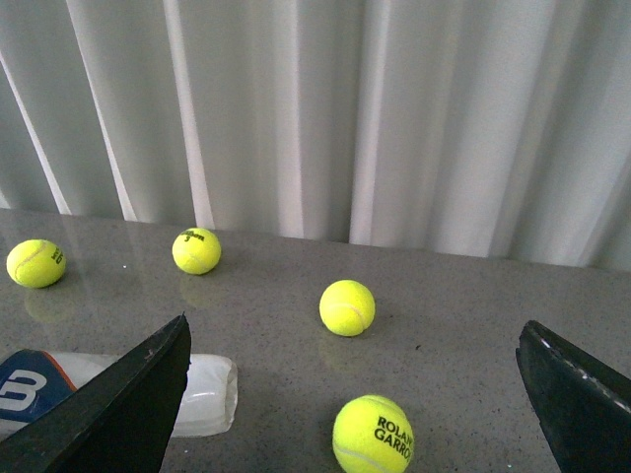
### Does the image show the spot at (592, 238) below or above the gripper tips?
Above

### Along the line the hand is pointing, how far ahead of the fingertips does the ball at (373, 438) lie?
11.7 centimetres

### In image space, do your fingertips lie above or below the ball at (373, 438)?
Above

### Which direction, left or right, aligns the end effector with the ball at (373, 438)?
Right

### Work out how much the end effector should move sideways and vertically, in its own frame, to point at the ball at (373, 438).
Right 3.8 centimetres / down 22.5 centimetres

